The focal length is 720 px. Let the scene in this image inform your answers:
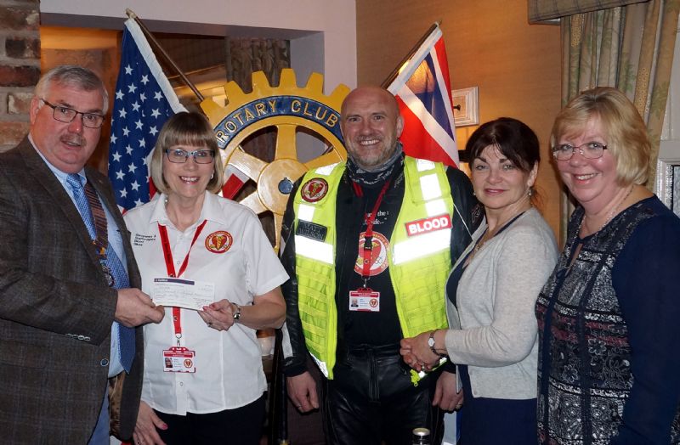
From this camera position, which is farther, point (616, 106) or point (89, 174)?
point (89, 174)

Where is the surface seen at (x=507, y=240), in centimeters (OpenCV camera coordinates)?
(49, 5, 209)

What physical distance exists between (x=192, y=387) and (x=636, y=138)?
152 centimetres

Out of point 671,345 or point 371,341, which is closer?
point 671,345

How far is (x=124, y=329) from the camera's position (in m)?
2.24

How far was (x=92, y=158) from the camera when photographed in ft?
19.6

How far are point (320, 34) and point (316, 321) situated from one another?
8.41 feet

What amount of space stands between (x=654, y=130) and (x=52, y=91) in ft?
7.23

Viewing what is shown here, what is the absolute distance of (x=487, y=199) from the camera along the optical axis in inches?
88.8

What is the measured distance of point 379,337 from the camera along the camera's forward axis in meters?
2.55

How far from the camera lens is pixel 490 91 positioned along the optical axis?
382 cm

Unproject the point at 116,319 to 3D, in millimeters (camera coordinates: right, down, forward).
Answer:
(-636, 277, 2047)

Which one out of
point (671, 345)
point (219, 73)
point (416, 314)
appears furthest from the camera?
point (219, 73)

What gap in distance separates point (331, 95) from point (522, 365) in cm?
198

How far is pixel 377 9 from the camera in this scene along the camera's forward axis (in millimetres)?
4605

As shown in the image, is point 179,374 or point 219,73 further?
point 219,73

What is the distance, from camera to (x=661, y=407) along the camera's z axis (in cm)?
162

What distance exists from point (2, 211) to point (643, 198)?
5.44 ft

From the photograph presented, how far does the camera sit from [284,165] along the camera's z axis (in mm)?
3582

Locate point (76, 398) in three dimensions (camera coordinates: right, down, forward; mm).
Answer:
(-740, 496, 2020)

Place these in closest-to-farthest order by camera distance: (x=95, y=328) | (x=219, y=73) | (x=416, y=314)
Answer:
(x=95, y=328), (x=416, y=314), (x=219, y=73)

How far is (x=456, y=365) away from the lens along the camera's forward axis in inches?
91.7

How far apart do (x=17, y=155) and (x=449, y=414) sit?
1886mm
